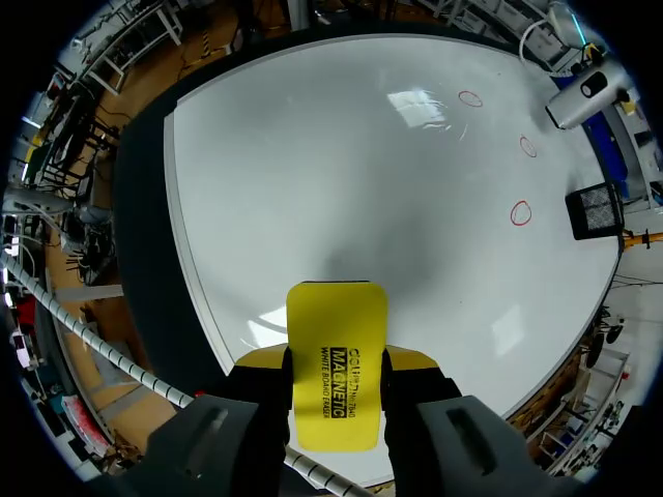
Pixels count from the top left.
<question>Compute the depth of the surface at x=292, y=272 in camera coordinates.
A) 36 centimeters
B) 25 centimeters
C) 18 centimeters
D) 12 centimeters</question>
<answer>C</answer>
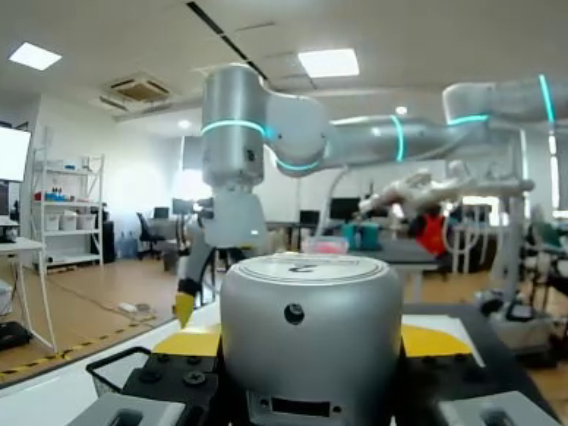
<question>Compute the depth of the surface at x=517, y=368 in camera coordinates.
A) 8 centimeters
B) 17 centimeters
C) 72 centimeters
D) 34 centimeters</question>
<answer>D</answer>
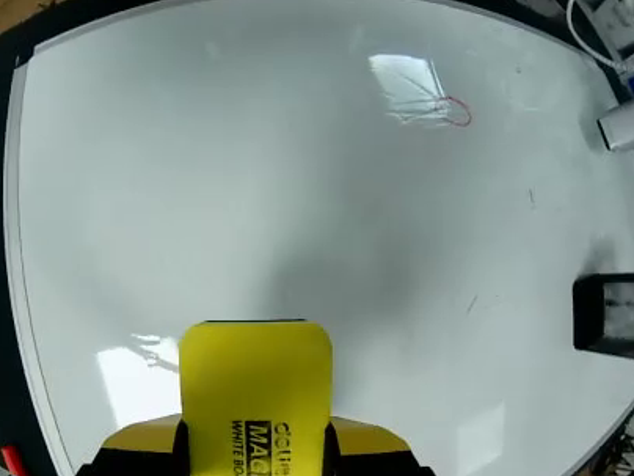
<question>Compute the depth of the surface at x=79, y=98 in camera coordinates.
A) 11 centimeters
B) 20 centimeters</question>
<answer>B</answer>
